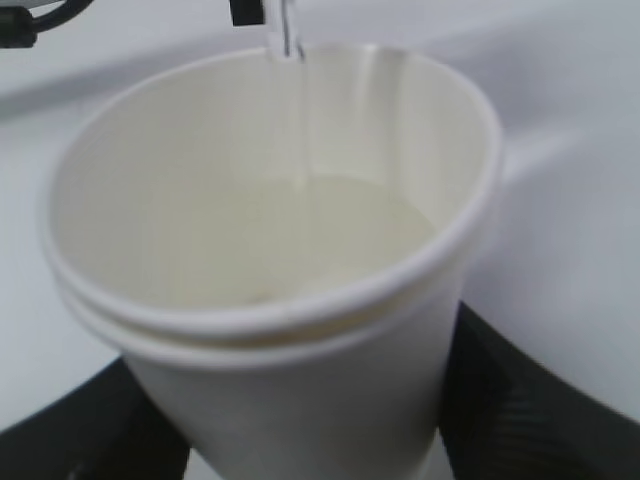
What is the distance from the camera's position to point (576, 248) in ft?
0.623

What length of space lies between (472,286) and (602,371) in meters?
0.048

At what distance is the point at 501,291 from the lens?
17.8 cm

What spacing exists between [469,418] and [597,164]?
0.178 metres

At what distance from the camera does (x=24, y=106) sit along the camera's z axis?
36.7 cm

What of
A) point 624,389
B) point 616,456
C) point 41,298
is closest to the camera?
point 616,456

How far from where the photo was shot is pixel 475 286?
0.596 feet

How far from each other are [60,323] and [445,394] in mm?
157

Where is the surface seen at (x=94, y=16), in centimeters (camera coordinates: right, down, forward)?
(-24.1, -21.8, 52.4)

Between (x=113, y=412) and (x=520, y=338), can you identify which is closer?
(x=113, y=412)

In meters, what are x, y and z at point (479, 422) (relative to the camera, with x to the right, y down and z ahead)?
(0.028, 0.036, 0.090)

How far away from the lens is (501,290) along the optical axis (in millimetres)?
179

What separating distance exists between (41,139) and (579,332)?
0.322m

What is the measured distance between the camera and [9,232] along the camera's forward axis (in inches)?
9.66

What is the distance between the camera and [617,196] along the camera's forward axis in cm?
20.9

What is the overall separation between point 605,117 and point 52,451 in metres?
0.277

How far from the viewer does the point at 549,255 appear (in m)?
0.189

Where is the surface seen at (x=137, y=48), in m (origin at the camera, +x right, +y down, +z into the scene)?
(-0.161, -0.152, 0.432)

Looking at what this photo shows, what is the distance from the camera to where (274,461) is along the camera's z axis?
3.21 inches

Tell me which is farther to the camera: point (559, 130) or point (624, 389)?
point (559, 130)

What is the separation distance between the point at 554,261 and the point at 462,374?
0.109m

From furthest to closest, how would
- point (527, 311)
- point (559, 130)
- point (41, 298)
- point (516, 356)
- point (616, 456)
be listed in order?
point (559, 130), point (41, 298), point (527, 311), point (516, 356), point (616, 456)
